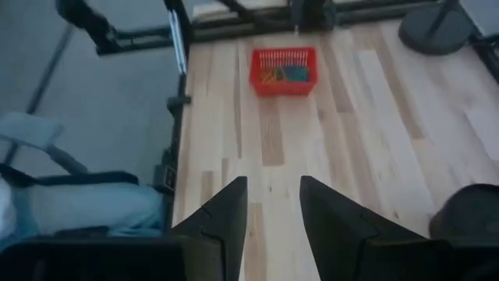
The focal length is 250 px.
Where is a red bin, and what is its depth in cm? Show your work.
Pixel: (284, 88)
Edge pixels: (250, 72), (316, 71)
Span in the image = √((316 - 250)² + (72 - 71)²) = 66 px
Real span ≈ 15.5 cm
Depth = focal length × real span / span in the image = 250 × 15.5 / 66 = 58.7 cm
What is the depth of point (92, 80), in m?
1.902
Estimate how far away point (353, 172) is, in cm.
50.6
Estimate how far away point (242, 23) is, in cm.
73.0
